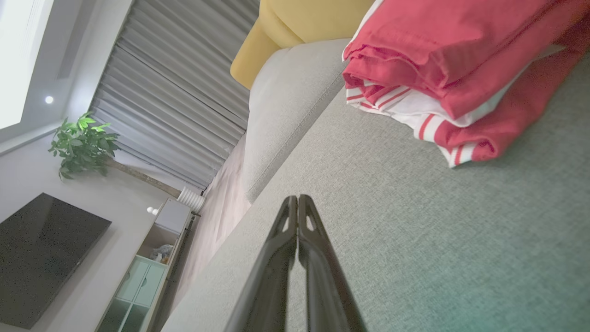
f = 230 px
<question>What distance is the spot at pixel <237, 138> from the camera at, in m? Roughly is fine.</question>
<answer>3.7 metres</answer>
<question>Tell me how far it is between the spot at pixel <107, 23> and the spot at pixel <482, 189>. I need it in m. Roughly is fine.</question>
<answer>4.1 metres</answer>
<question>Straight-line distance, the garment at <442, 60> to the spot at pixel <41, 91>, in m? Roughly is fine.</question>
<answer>4.1 metres</answer>
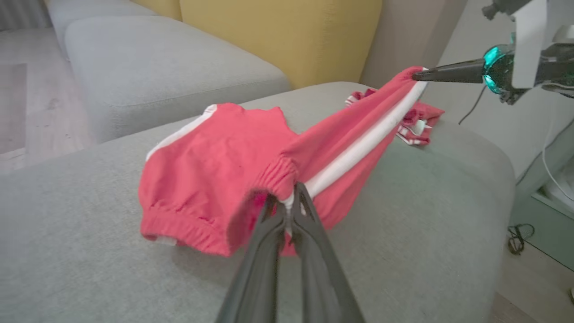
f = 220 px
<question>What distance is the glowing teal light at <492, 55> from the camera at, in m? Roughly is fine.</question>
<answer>0.2 metres</answer>
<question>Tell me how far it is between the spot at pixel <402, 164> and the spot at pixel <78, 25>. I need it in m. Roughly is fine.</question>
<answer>1.4 metres</answer>
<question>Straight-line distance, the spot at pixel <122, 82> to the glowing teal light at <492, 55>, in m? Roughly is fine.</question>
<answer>0.7 metres</answer>
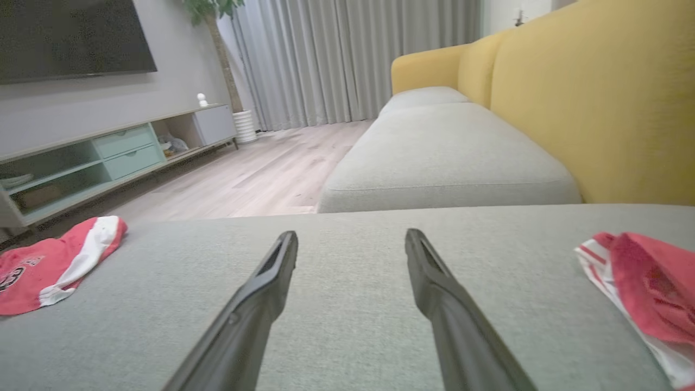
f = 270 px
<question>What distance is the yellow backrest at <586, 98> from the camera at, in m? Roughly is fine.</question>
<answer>0.5 metres</answer>
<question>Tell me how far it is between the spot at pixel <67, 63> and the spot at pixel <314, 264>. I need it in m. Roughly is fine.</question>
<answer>2.5 metres</answer>
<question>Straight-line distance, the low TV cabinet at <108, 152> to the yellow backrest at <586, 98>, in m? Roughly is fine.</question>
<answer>2.4 metres</answer>
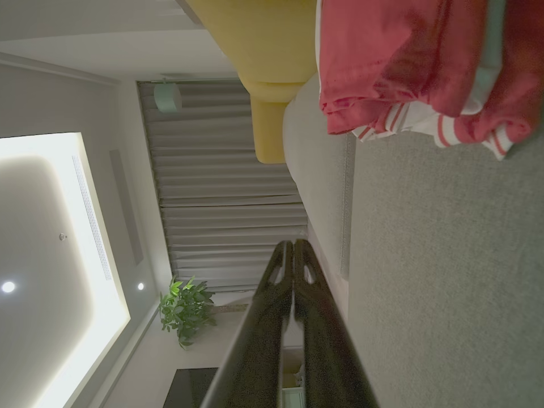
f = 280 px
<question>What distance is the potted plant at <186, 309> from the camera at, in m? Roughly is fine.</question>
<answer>3.3 metres</answer>
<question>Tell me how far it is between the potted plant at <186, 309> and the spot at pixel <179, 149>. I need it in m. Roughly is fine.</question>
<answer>2.0 metres</answer>
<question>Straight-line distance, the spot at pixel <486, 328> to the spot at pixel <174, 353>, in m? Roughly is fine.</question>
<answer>3.6 metres</answer>
